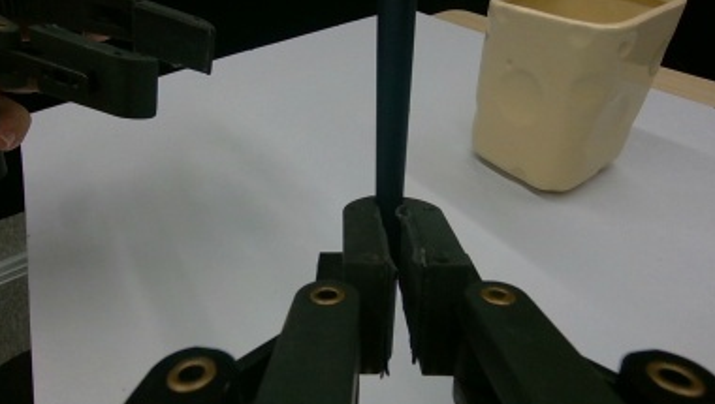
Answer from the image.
The point at column 307, row 141 from the point at column 262, row 130, distance? Give it in centimetres. Answer: around 4.7 centimetres
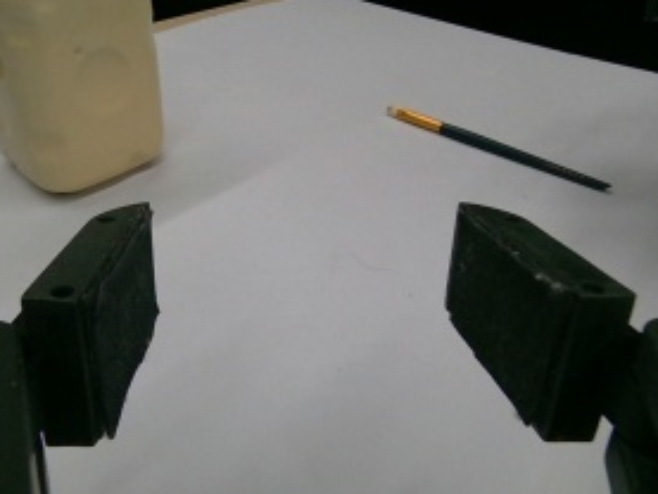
The point at column 214, row 86 from the point at column 378, row 24, distance? Give it in centimetres. Answer: around 24.2 centimetres
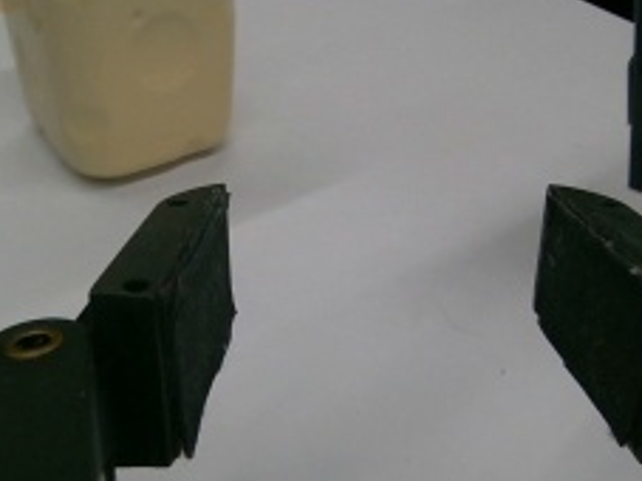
The point at column 470, row 188 from the point at column 521, row 77, distance? Give it in centimetres. Answer: around 14.5 centimetres
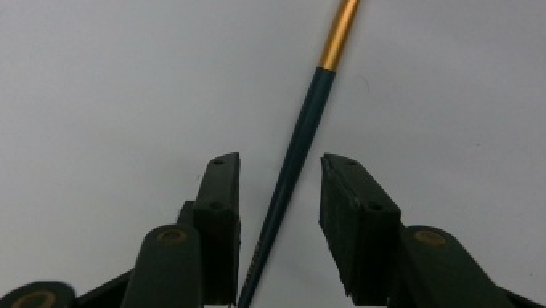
The point at column 330, row 106 from the point at column 487, row 143, distance? Give it in centimetres. Answer: around 5.9 centimetres
